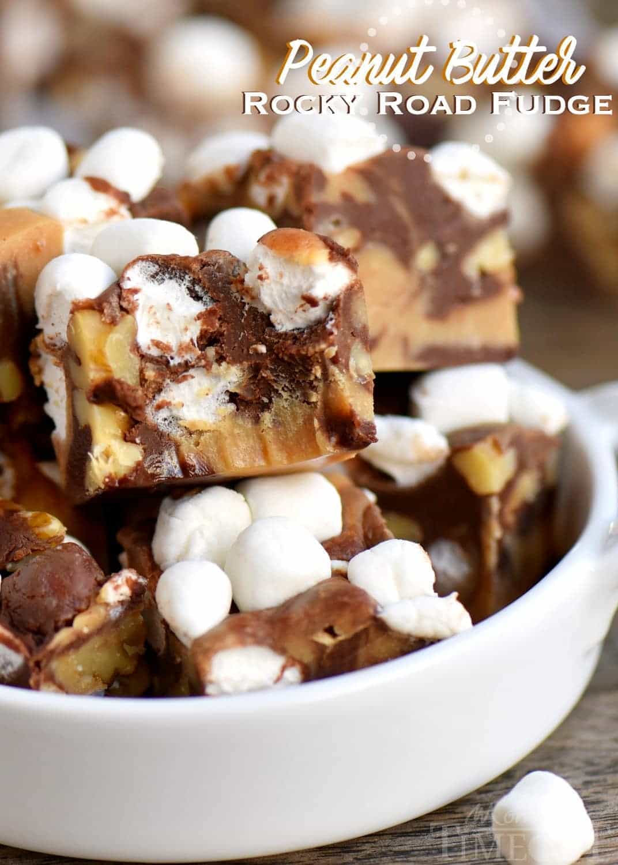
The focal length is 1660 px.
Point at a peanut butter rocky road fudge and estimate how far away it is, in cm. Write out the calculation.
Pixel: (280, 586)
Edge pixels: (127, 563), (453, 594)
Size in the image = sqrt((453 - 127)**2 + (594 - 563)**2) = 327 px
Physical size ~ 3.8 cm
Depth = focal length * physical size / size in the image = 1660 * 3.8 / 327 = 19.3 cm
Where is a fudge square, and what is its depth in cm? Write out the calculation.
Pixel: (214, 368)
Edge pixels: (56, 413), (365, 322)
Size in the image = sqrt((365 - 56)**2 + (413 - 322)**2) = 322 px
Physical size ~ 3.9 cm
Depth = focal length * physical size / size in the image = 1660 * 3.9 / 322 = 20.1 cm
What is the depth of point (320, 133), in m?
0.226
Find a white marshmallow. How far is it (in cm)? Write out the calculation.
Pixel: (327, 140)
Edge pixels: (272, 135), (385, 145)
Size in the image = sqrt((385 - 272)**2 + (145 - 135)**2) = 113 px
Physical size ~ 1.6 cm
Depth = focal length * physical size / size in the image = 1660 * 1.6 / 113 = 23.5 cm
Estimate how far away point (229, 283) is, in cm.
20.3
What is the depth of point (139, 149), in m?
0.227
